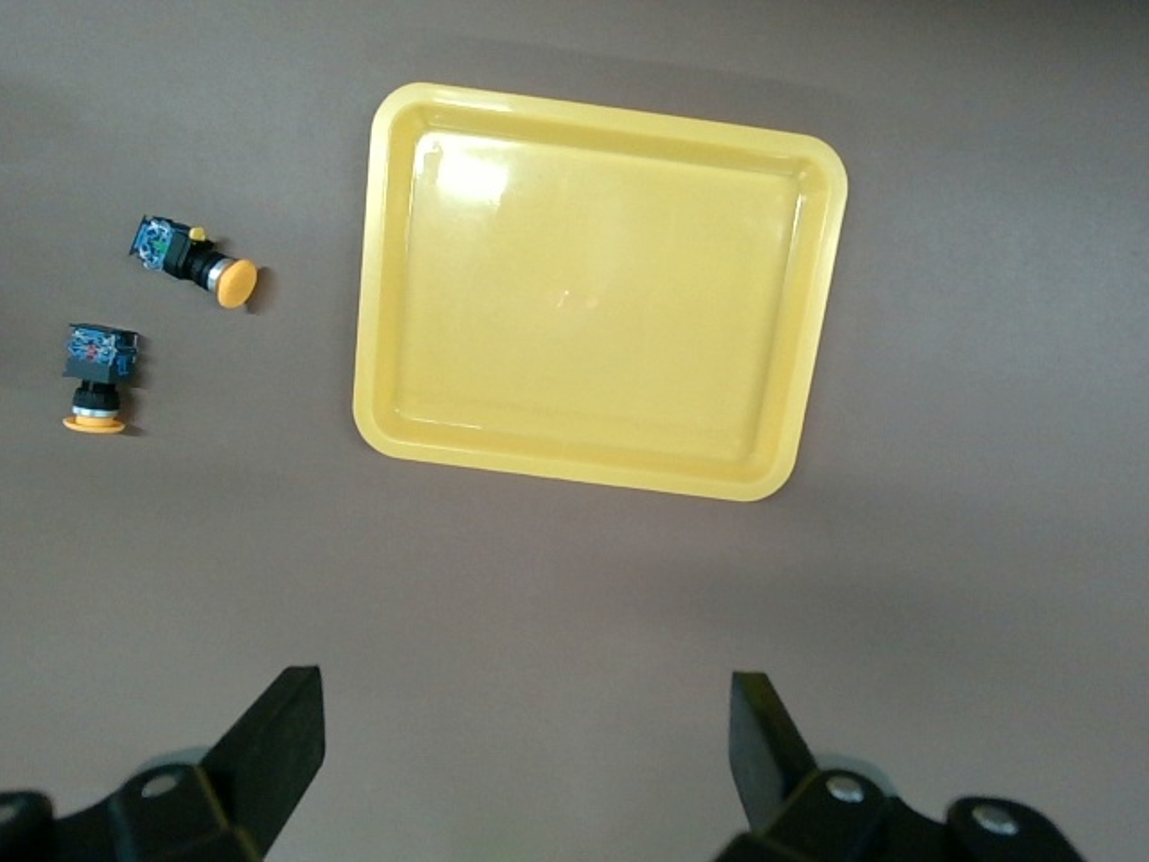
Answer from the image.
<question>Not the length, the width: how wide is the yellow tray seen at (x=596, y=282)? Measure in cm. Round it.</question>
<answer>Something like 33 cm.</answer>
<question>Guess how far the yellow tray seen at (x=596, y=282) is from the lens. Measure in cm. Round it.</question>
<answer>Roughly 52 cm.</answer>
